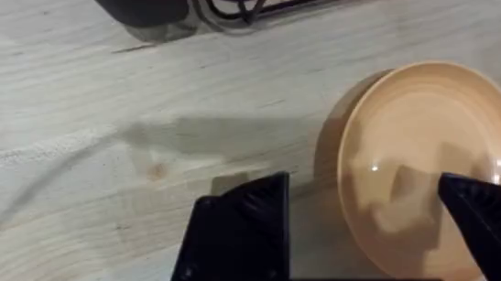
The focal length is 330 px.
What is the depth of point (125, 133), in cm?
22.6
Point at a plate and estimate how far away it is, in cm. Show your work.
Position in the image: (430, 169)
Edge pixels: (366, 255), (483, 75)
Apparent size = sqrt((483 - 366)^2 + (255 - 75)^2) = 215 px
Physical size: about 17.2 cm
Distance from the camera = focal length * physical size / apparent size = 330 * 17.2 / 215 = 26.4 cm
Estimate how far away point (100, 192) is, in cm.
22.0
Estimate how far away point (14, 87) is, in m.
0.212
